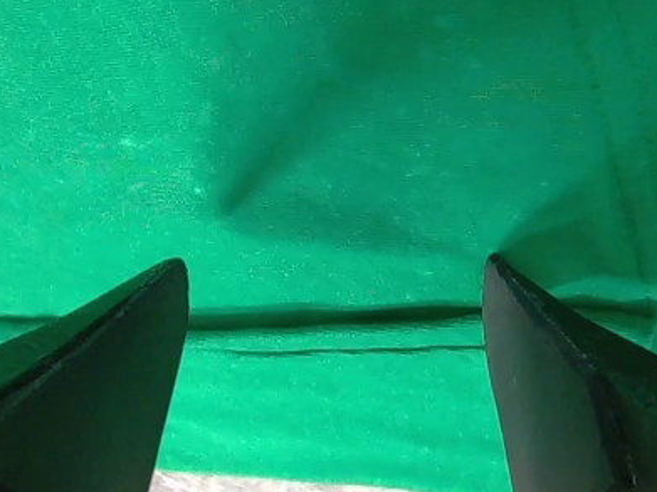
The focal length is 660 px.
pixel (241,407) distance from lens (centimetres) = 22.6
est. distance the hem at (360,331) to pixel (113,266) (centimetres) = 7.2
the hem at (360,331) range from camera (centimetres) = 17.6
